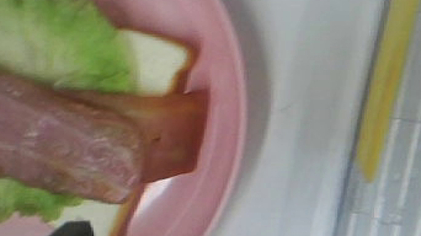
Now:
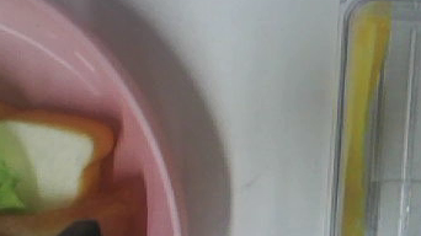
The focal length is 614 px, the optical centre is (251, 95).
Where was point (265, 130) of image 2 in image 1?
[302, 70]
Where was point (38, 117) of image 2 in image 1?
[144, 32]
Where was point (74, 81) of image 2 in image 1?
[171, 12]
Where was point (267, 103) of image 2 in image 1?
[307, 50]
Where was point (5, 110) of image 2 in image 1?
[116, 24]
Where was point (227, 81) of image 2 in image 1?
[280, 30]
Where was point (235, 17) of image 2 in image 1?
out of view
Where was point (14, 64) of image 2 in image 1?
out of view
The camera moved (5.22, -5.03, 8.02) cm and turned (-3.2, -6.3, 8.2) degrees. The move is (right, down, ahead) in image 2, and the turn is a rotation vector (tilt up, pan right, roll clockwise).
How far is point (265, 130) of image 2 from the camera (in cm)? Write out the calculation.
In image 1: (302, 70)
Lens distortion: small
Without the rotation = (302, 70) rotated by (3.2, 6.3, -8.2) degrees = (364, 23)
Disparity in y = 23 - 130 = -107 px
Pixels from centre = 23 - 95 = -72 px
Depth = (focal length × move down - pixels from centre × move ahead) / disparity = (614 × (-5.03) - (-72) × 8.02) / (-107) = (-3088.42 - (-577.44)) / (-107) = -2510.98 / (-107) = 23.5 cm
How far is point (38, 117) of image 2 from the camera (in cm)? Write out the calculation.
In image 1: (144, 32)
Lens distortion: small
Without the rotation = (144, 32) rotated by (3.2, 6.3, -8.2) degrees = (202, 9)
Disparity in x = 202 - 38 = 164 px
Pixels from centre = 202 - 251 = -49 px
Depth = (focal length × move right - pixels from centre × move ahead) / disparity = (614 × 5.22 - (-49) × 8.02) / 164 = (3205.08 - (-392.98)) / 164 = 3598.06 / 164 = 21.9 cm
